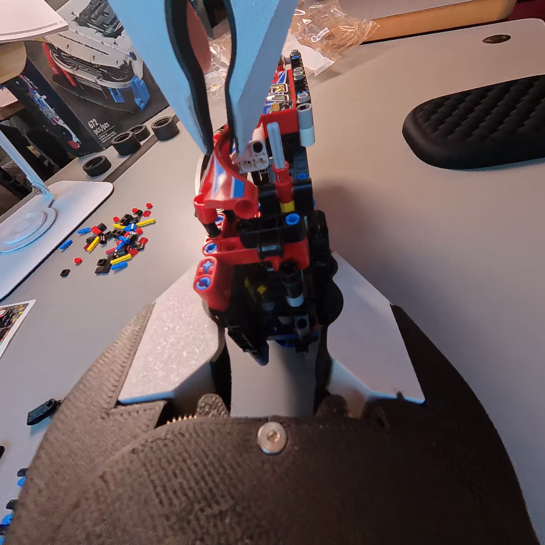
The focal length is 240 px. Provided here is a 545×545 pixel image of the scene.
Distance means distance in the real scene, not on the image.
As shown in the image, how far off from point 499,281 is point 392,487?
191 millimetres

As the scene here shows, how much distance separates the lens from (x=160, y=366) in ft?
0.224

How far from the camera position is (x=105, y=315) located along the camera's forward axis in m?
0.230

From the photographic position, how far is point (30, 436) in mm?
178

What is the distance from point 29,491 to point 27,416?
214mm

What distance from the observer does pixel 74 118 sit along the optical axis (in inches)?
16.82

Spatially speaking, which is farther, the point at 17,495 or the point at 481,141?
the point at 481,141

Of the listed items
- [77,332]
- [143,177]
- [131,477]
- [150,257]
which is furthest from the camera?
[143,177]

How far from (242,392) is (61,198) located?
17.07 inches

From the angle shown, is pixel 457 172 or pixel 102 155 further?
pixel 102 155

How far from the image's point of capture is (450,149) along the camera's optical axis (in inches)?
9.28

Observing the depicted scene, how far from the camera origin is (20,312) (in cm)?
25.6

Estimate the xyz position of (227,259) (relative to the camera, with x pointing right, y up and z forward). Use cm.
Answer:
(-1.7, 0.5, 9.0)

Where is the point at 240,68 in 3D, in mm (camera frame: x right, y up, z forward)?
(-10, 65, 77)

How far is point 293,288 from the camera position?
0.092 m

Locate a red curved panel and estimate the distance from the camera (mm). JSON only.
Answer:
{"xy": [226, 186], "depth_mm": 75}

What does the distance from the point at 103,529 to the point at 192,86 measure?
0.111 meters

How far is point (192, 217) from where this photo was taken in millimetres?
290
